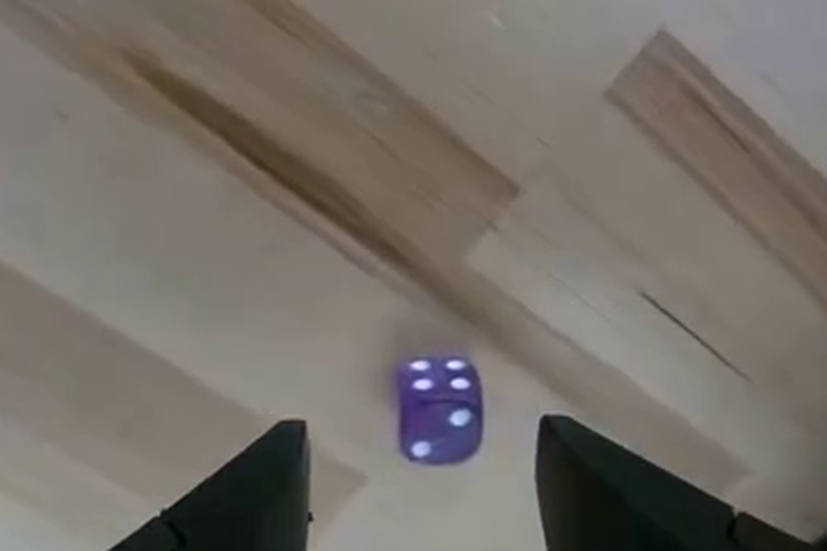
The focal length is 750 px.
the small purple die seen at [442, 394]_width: 13 millimetres
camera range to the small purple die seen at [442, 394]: 119 millimetres
